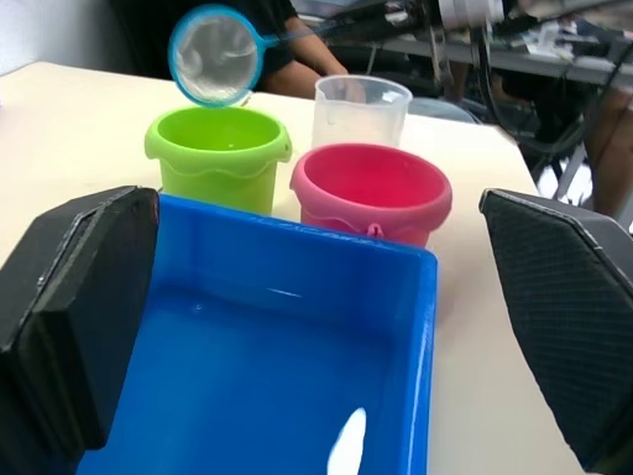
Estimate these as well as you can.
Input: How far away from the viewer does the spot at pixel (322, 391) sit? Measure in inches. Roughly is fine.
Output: 11
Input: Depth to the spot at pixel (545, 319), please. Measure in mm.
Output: 79
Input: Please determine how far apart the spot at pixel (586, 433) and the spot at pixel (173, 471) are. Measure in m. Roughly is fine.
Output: 0.21
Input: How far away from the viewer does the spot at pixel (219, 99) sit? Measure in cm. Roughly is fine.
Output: 39
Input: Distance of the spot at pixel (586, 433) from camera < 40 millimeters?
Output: no
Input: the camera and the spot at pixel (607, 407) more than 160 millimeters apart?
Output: no
